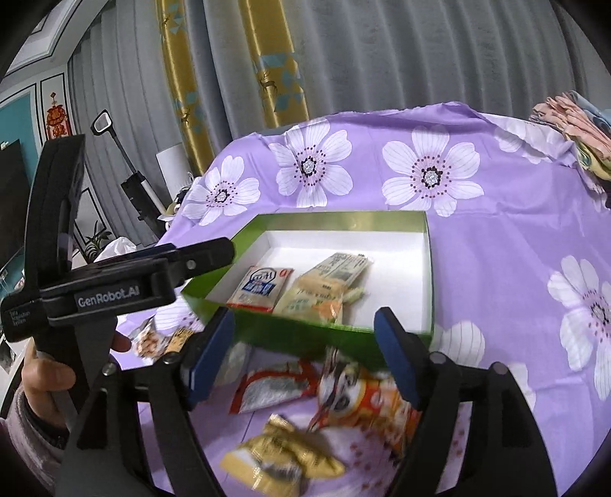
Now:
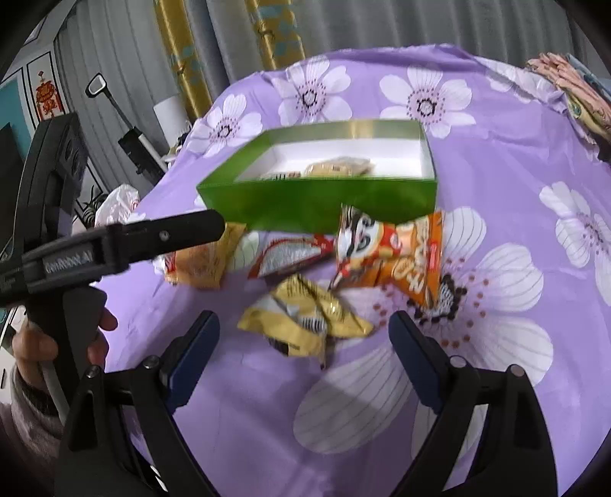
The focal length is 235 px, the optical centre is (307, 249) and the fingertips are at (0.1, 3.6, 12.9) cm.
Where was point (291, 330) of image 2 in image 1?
[265, 482]
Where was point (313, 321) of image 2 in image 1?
[287, 470]
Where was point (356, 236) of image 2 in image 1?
[338, 387]
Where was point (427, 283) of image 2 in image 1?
[404, 436]
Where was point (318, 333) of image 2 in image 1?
[291, 481]
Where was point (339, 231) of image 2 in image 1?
[322, 375]
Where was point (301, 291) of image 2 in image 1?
[276, 450]
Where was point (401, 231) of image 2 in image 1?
[384, 388]
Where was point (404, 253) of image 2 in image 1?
[383, 413]
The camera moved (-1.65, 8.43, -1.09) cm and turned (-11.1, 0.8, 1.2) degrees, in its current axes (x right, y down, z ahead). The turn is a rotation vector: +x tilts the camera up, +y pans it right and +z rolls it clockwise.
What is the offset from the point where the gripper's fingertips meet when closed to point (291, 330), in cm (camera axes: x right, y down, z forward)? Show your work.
Same point in image 1: (265, 482)
Lens distortion: too large to triangulate
Estimated depth ≈ 13.2 cm
Right of the camera ≈ -0.9 cm
Down from the camera ≈ 4.8 cm
From the fingertips = (right, down, depth) − fingertips = (-0.9, 4.8, 13.2) − (0.1, 3.6, 12.9) = (-1.0, 1.2, 0.3) cm
If I closed now, would that point be between the fingertips? maybe
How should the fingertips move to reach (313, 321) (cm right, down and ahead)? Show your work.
Same point in image 1: (287, 470)
Lens distortion: too large to triangulate
Estimated depth ≈ 14.5 cm
Right of the camera = (x − centre x) × depth ÷ focal length = (313 − 307) × 14.5 ÷ 235 = 0.4 cm
Down from the camera = (y − centre y) × depth ÷ focal length = (321 − 249) × 14.5 ÷ 235 = 4.4 cm
From the fingertips = (right, down, depth) − fingertips = (0.4, 4.4, 14.5) − (0.1, 3.6, 12.9) = (0.3, 0.8, 1.6) cm
If I closed now, would that point be between the fingertips? maybe
